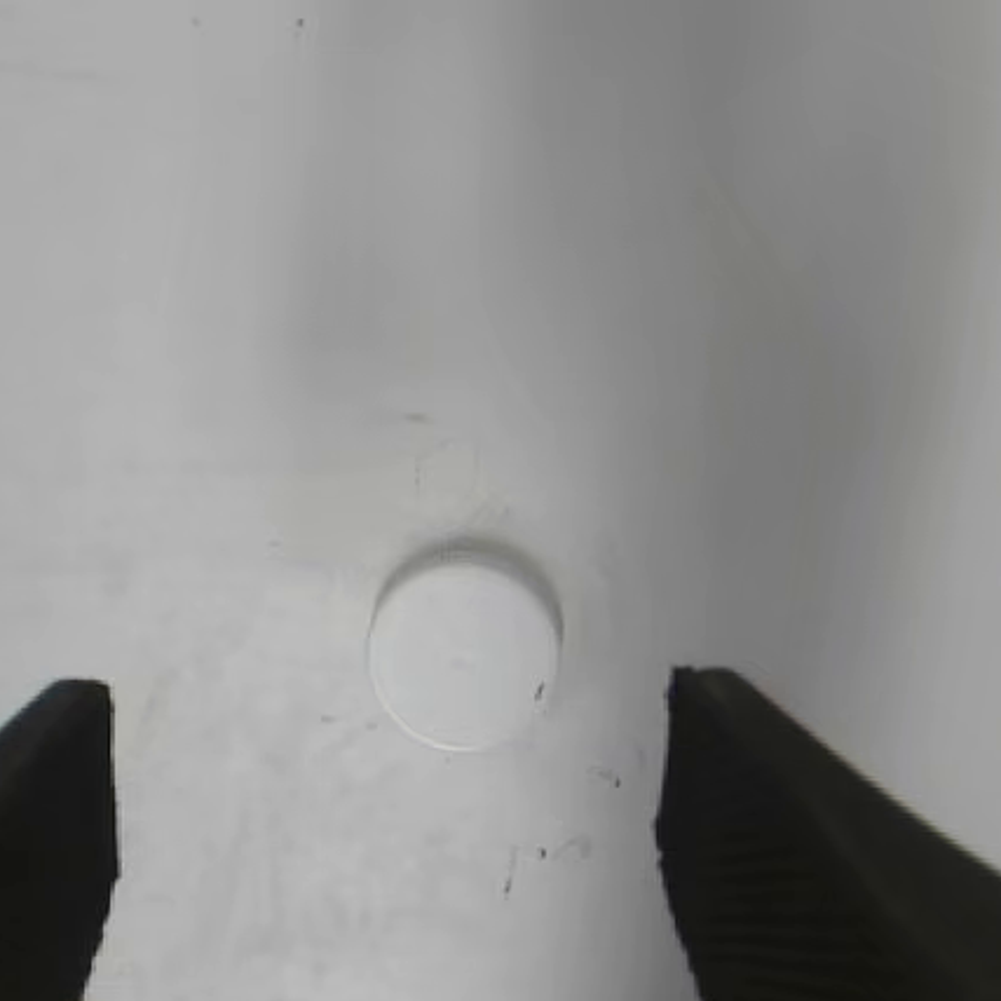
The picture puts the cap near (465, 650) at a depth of 22.4 cm.
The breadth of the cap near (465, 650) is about 3.7 cm.
